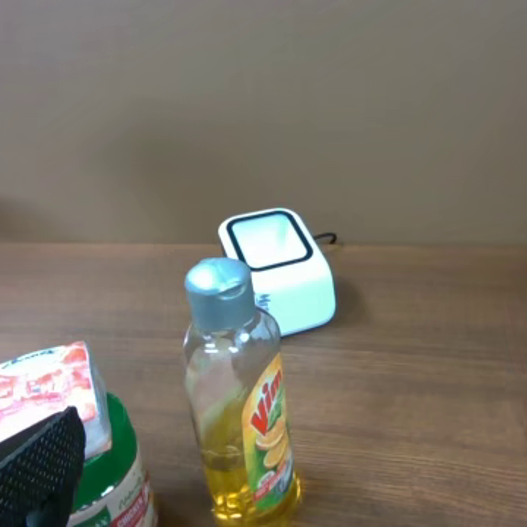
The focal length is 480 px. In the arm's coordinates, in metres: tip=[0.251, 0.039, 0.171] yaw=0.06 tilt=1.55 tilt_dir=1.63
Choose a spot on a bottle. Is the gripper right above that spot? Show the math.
Bottle: at (234, 381)
Where the gripper would land: below the picture
Error right in the picture ≈ -0.042 m
Error up in the picture ≈ 0.111 m
Picture right, in the arm's axes = (cos(yaw), sin(yaw)) = (cos(0.06), sin(0.06)) = (0.998, 0.060)
Picture up, in the arm's axes = (-sin(yaw), cos(yaw)) = (-0.060, 0.998)
Move = error right × picture right + error up × picture up = -0.042 × (0.998, 0.060) + 0.111 × (-0.060, 0.998) = (-0.049, 0.108) m
Goal = tip + move = (0.251, 0.039) + (-0.049, 0.108) = (0.202, 0.147) m
Length of the move = √((-0.049)² + 0.108²) = 0.119 m
Lined up (within 0.02 m)? 0.119 ≥ 0.02, so no
